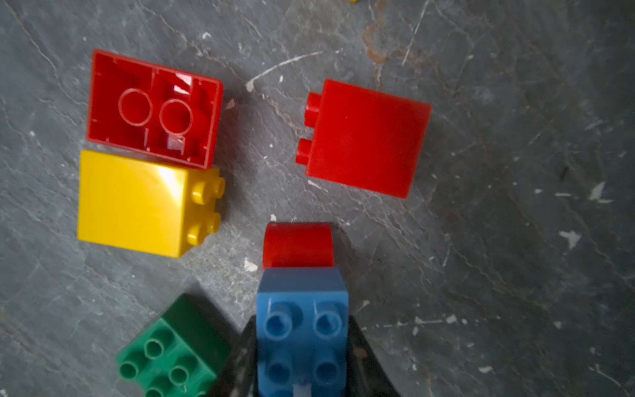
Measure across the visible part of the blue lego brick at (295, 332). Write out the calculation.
Physical size ≈ 3.0 cm
Opposite edges: (256, 332), (347, 332)
Size in the image = 347 − 256 = 91 px
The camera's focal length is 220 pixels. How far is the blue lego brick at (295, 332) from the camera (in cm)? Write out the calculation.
Depth = focal length × physical size ÷ size in the image = 220 × 3.0 ÷ 91 = 7.3 cm
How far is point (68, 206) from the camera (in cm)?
11.3
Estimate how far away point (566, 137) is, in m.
0.109
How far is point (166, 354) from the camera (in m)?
0.103
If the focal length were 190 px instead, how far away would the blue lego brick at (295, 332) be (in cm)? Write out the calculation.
Depth = focal length × physical size ÷ size in the image = 190 × 3.0 ÷ 91 = 6.3 cm
